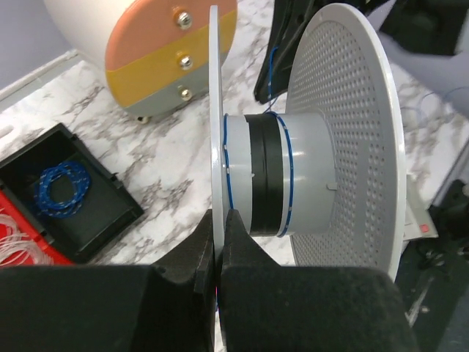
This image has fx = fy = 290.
If you slide a card upward over the picture from the bottom, which of the grey perforated spool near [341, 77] or the blue coil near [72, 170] disappears later?
Answer:
the grey perforated spool
Is it untrue that the grey perforated spool is not right of the blue coil?
Answer:
yes
If the camera may only move in a straight line, which of the blue coil or the grey perforated spool is the shorter trip to bump?
Answer:
the grey perforated spool
Viewed upside down, would the blue coil look lower in the photo than the grey perforated spool?
Answer:
no
If a vertical line is drawn on the image halfway between the blue coil and the grey perforated spool, is the blue coil to its right or left?
Answer:
left
Of the statements the grey perforated spool is nearer or the blue coil is nearer, regarding closeness to the lens, which one is an error?
Answer:
the blue coil is nearer
